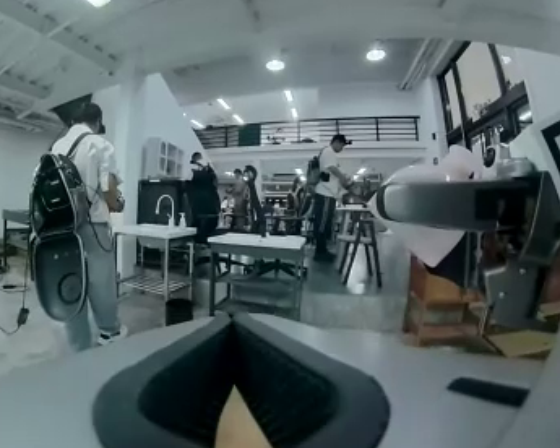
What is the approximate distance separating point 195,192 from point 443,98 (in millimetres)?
6657

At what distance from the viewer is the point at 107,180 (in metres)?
1.110

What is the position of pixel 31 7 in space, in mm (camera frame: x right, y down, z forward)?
(-2223, -1996, 984)

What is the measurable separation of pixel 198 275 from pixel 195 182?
40.68 inches

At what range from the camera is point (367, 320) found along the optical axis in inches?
82.54

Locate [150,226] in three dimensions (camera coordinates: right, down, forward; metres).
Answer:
(-1.284, 0.051, 2.228)

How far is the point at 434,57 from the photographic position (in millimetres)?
4824

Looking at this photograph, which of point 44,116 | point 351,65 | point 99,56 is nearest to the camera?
point 99,56

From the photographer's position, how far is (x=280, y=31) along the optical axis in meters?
1.856

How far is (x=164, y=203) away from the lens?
2.192m

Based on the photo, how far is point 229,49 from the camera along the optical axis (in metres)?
2.031

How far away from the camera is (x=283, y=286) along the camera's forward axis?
6.206ft

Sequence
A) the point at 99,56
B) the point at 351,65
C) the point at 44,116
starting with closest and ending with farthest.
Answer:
1. the point at 99,56
2. the point at 44,116
3. the point at 351,65

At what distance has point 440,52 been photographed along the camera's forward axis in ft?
14.862

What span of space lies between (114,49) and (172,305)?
294.8 centimetres

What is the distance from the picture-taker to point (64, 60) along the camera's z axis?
6.347 feet

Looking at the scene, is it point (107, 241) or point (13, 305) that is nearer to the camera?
point (107, 241)

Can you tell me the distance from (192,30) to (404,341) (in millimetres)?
3498

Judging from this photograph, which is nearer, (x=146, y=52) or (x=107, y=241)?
(x=107, y=241)

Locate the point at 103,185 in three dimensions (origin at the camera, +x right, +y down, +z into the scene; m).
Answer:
(-0.951, -0.188, 1.095)

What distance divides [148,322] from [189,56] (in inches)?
103.60

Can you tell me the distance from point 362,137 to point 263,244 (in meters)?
5.955

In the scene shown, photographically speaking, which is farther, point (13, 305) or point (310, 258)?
point (310, 258)
